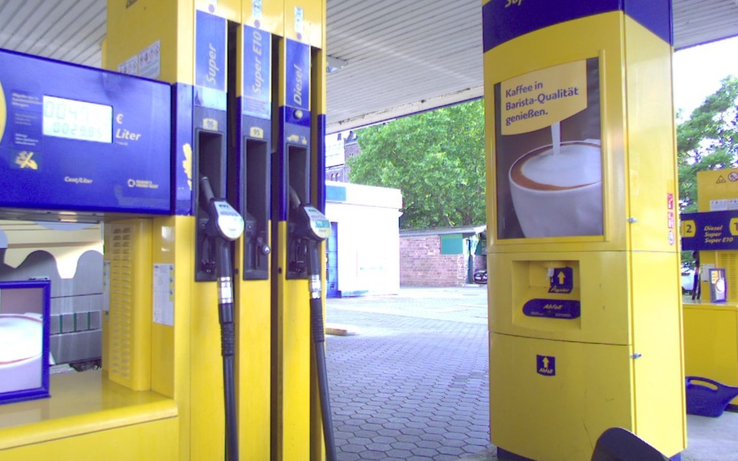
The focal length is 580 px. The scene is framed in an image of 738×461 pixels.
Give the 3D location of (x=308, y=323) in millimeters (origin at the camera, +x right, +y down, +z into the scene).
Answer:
(-1161, 1696, 10941)

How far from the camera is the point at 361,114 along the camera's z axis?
13.9 meters

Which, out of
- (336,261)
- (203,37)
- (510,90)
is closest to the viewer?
(203,37)

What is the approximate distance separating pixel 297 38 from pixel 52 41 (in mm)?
719

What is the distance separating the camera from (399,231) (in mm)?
26171

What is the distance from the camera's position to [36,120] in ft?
3.74

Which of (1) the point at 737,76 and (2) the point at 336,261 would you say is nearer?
(2) the point at 336,261

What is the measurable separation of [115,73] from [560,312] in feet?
61.0

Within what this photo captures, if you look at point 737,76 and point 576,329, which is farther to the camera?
point 737,76

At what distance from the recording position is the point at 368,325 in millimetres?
13053

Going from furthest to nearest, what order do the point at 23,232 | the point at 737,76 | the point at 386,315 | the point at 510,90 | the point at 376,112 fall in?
the point at 737,76
the point at 386,315
the point at 376,112
the point at 23,232
the point at 510,90

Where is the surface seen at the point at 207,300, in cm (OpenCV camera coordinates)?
(-567, 236, 1998)

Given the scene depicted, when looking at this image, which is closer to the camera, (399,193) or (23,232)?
(23,232)

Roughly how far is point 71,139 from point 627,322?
643 inches

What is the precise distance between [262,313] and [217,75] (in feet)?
28.8

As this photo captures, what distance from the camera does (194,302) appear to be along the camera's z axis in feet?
62.0

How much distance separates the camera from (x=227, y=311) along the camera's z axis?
16216mm

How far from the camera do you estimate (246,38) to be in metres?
1.50

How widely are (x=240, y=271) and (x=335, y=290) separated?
4.86 meters

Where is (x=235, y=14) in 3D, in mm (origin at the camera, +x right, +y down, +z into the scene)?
(-329, -510, 1404)

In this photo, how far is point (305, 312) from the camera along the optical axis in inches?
428

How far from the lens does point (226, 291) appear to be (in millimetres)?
19380

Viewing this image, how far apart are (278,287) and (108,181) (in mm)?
9131
